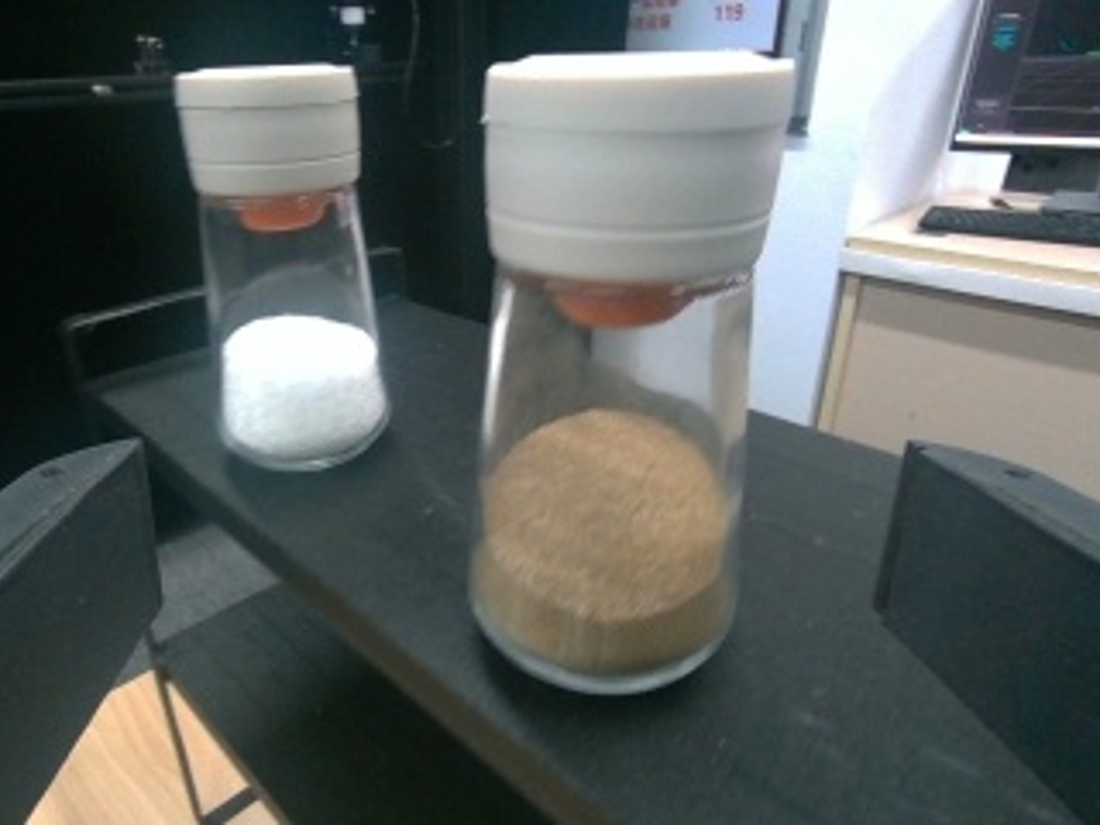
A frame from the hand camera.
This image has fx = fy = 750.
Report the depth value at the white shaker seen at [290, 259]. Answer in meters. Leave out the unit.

0.255

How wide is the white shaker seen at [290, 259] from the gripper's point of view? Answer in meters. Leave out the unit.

0.057

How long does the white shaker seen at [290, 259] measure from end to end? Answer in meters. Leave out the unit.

0.140

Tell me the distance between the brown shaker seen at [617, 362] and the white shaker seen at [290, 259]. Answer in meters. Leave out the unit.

0.142

